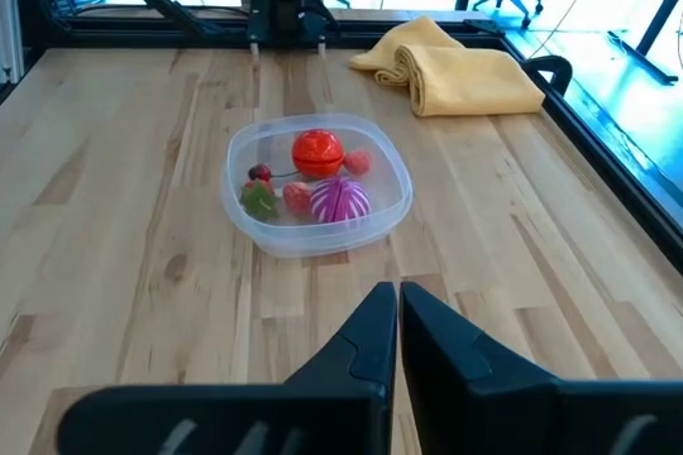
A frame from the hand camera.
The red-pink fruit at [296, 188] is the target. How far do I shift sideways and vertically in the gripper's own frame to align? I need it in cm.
Go 7.5cm left and 4.8cm down.
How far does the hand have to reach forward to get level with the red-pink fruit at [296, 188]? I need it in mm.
About 294mm along the axis.
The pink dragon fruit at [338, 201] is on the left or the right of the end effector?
Left, as far as I can tell.
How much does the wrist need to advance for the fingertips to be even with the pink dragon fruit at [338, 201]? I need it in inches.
Roughly 10.6in ahead of the tips.
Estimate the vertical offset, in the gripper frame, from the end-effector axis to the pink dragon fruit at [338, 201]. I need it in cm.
It's 5.3cm down.
